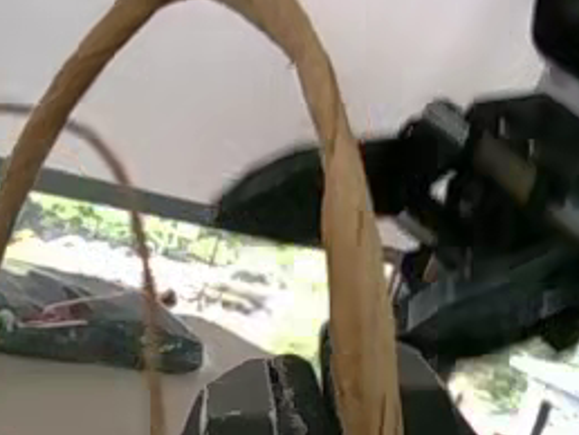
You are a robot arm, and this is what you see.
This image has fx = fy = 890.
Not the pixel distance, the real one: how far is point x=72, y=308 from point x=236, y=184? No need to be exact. 491mm.
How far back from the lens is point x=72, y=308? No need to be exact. 700mm.
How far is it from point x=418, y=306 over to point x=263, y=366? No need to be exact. 140mm.
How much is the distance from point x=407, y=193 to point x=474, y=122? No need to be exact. 29mm.
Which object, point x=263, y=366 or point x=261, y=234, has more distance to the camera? Point x=261, y=234.
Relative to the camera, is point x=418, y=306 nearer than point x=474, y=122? Yep.
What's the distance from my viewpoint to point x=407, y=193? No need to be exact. 278mm.
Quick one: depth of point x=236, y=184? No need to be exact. 243mm.
